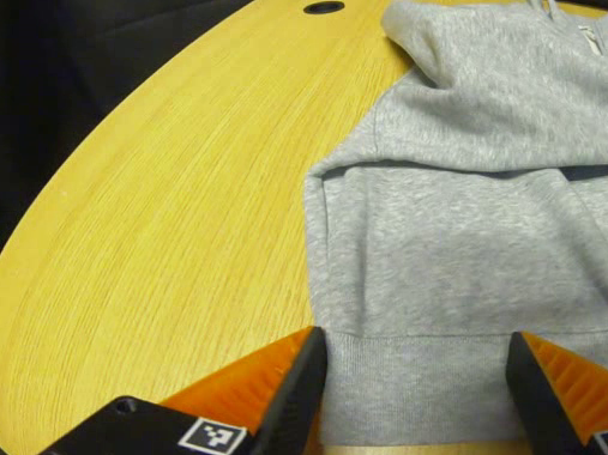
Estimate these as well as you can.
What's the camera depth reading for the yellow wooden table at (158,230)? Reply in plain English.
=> Approximately 21.7cm.
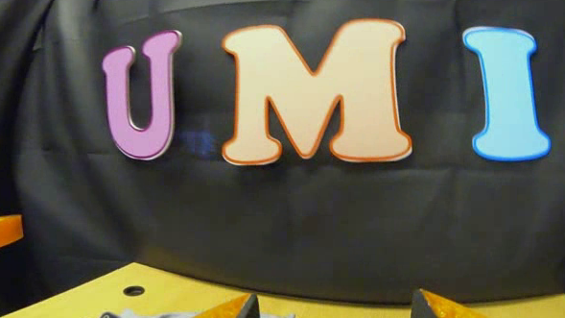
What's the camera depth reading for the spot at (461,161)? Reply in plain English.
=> Approximately 49.9cm.
